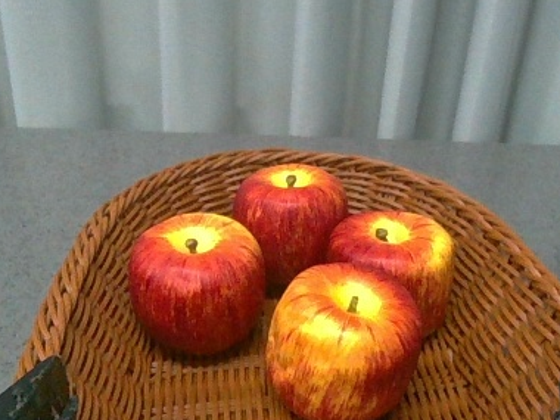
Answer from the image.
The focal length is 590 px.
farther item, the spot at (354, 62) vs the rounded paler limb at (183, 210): Not in view
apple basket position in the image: (98, 322)
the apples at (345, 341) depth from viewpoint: 24.1cm
